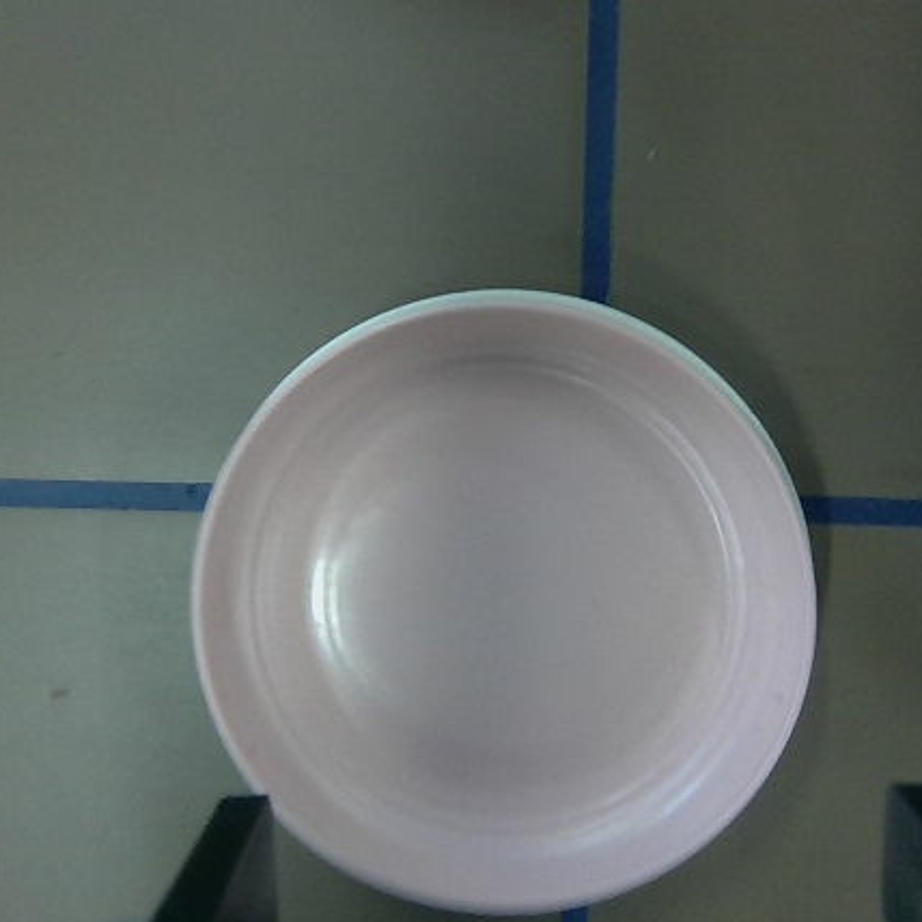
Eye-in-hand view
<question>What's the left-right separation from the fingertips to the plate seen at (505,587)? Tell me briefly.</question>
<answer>Estimate: 0.9 centimetres left.</answer>
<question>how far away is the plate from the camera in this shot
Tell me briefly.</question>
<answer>Approximately 36.9 centimetres.</answer>
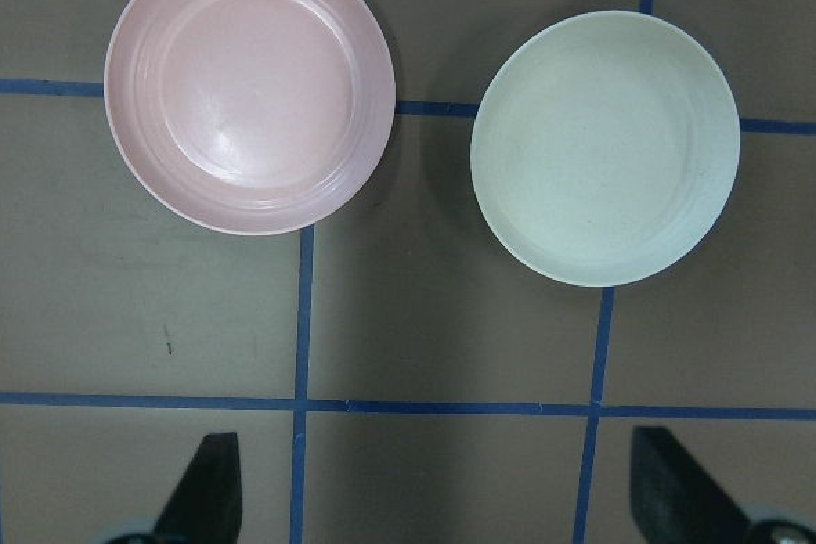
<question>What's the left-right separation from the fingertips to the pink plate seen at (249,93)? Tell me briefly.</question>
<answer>Estimate: 11.0 centimetres left.</answer>
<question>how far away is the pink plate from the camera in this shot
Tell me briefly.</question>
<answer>Approximately 47.2 centimetres.</answer>
